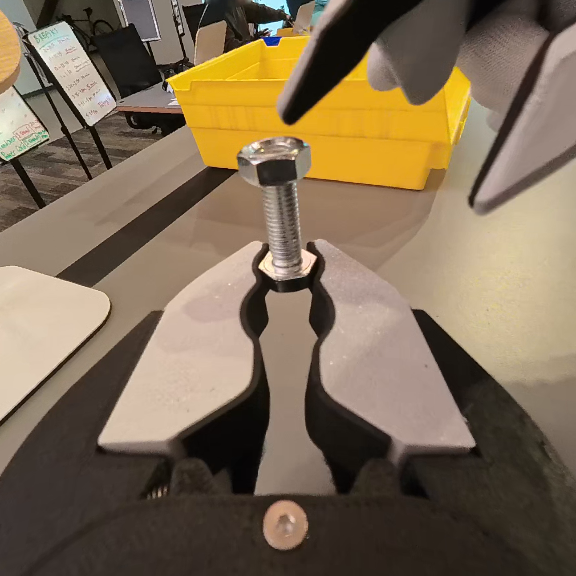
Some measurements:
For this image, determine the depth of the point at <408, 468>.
6.2 centimetres.
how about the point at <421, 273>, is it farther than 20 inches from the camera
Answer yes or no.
No.
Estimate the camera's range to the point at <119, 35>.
264.3 centimetres.
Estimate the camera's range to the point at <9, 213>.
296.9 centimetres.
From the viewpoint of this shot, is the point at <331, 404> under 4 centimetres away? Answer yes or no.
No.
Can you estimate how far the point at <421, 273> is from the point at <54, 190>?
378.2 centimetres.
